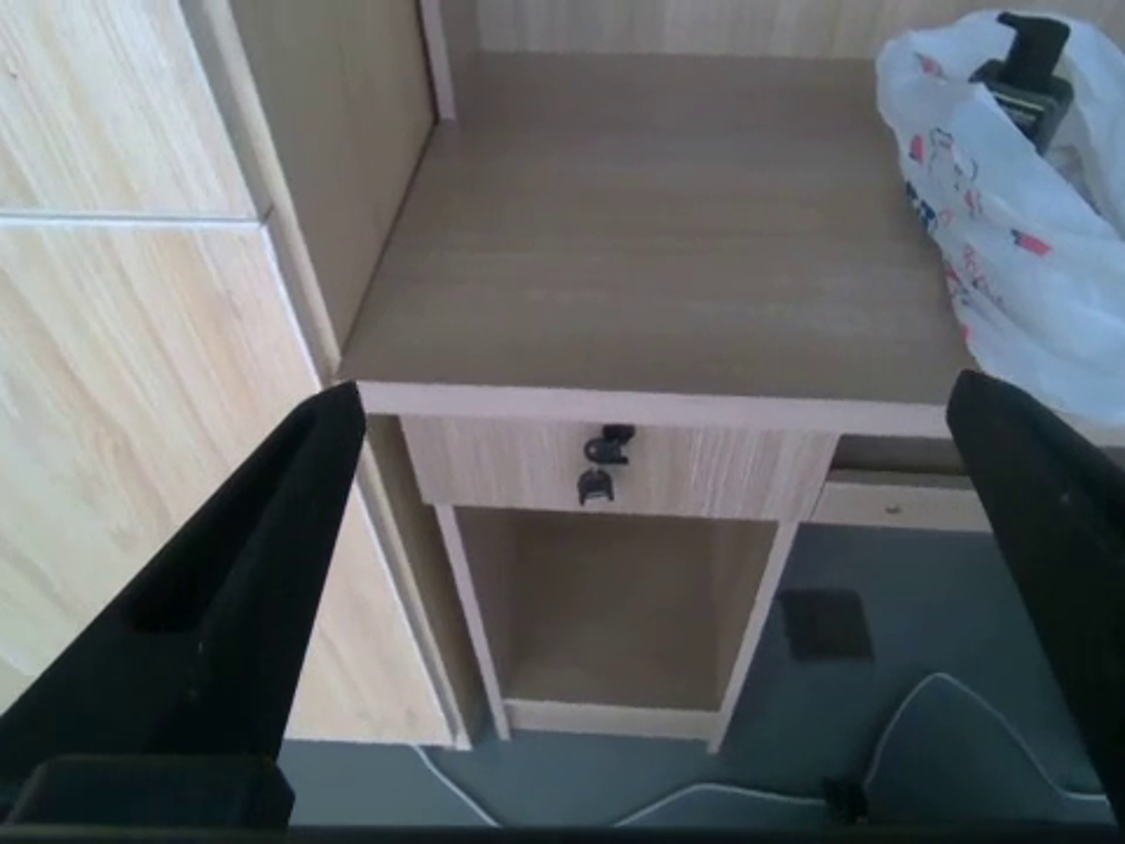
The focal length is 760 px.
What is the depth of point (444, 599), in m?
0.79
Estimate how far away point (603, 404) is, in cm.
47.2
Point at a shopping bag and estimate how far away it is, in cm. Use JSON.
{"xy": [1100, 235], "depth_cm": 40.8}
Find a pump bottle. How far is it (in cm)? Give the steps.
Position in the image: (1032, 76)
Opposite edges: (994, 61), (1072, 99)
Size in the image = sqrt((1072 - 994)^2 + (99 - 61)^2) = 87 px
True size ≈ 5.7 cm
Distance = focal length * true size / size in the image = 760 * 5.7 / 87 = 49.8 cm
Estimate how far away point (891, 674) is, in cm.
109.6
